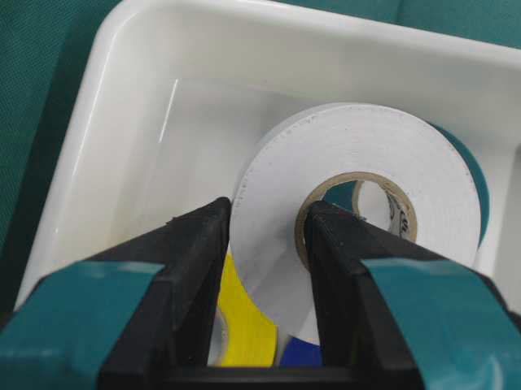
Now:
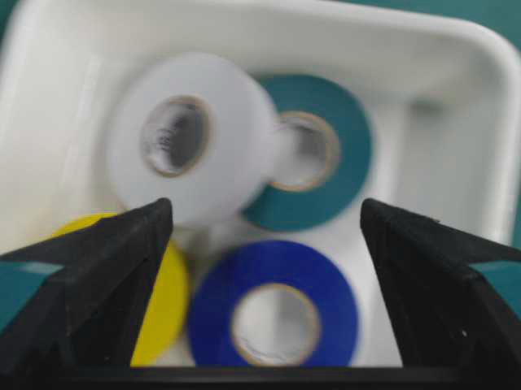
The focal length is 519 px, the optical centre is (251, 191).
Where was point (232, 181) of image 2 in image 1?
hidden
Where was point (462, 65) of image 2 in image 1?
out of view
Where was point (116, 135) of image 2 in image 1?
[200, 164]
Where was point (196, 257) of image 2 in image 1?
hidden
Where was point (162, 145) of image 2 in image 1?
hidden
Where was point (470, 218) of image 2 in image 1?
out of view
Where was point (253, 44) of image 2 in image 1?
[360, 76]
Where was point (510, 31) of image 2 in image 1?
out of view
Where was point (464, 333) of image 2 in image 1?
on the gripper
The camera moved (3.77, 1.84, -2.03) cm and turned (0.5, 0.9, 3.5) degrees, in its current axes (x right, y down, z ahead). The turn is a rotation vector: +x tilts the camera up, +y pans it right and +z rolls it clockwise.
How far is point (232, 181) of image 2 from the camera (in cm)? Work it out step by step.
Same point in image 1: hidden, so can't triangulate
Depth by eye ~ 20.4 cm
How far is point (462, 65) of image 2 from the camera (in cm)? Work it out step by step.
Same point in image 1: out of view, so can't triangulate
Depth by eye ~ 21.8 cm
